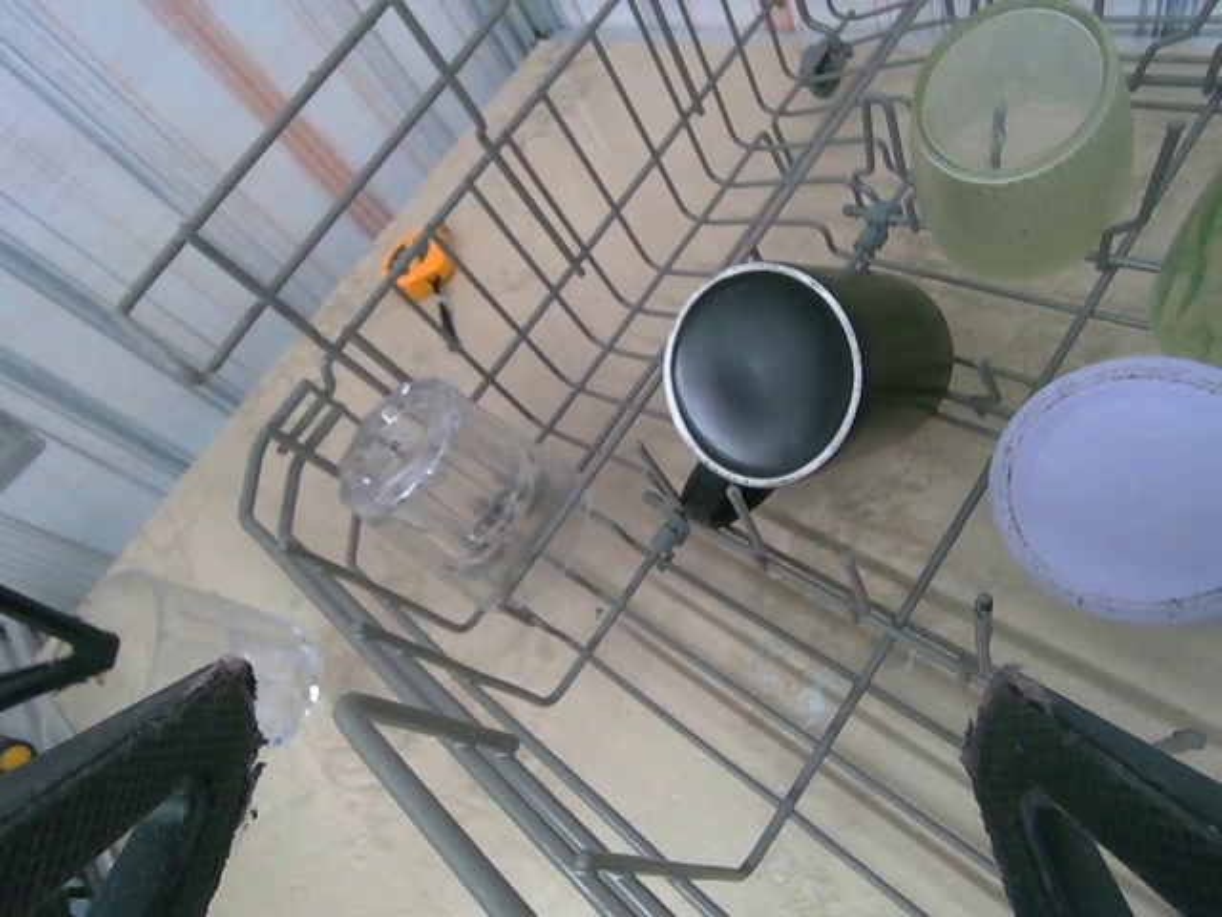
Viewed in portrait after an anticlockwise quarter-turn, does the rack at 799,654 lie toward the bottom or top?
Options: bottom | top
top
After a quarter turn to the right, which edge would the rack at 799,654 be closer to, the top or bottom?
Options: bottom | top
bottom
